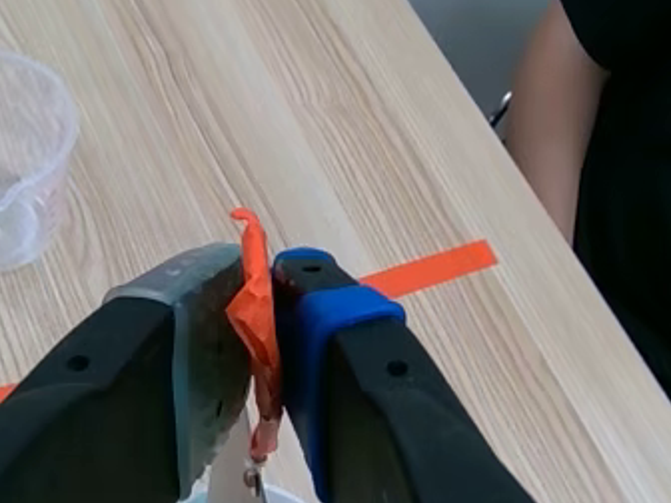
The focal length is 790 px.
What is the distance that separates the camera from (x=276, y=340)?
0.384 feet

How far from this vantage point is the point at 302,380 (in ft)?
0.354

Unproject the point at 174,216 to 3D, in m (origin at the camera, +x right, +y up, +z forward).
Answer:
(-0.096, 0.021, 0.469)

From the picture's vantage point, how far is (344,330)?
0.324 ft

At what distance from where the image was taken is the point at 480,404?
46.7cm

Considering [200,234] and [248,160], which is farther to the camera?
[248,160]

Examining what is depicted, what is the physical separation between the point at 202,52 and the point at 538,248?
0.270 metres

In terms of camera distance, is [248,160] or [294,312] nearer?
[294,312]

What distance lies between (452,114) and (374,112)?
0.064 m

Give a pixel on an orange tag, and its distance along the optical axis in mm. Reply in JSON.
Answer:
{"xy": [254, 284], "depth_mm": 117}

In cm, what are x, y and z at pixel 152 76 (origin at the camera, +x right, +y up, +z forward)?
(-12.1, 11.6, 51.8)

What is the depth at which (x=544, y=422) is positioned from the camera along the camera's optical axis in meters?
0.474

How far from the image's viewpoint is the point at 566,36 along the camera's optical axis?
72.9cm

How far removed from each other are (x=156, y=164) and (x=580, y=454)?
1.027 feet

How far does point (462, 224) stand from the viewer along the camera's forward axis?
1.755 ft

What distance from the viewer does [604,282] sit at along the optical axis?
712mm

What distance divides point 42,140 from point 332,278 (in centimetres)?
34.9

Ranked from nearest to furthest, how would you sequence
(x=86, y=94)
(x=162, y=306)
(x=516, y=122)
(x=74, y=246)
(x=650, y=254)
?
1. (x=162, y=306)
2. (x=74, y=246)
3. (x=86, y=94)
4. (x=650, y=254)
5. (x=516, y=122)
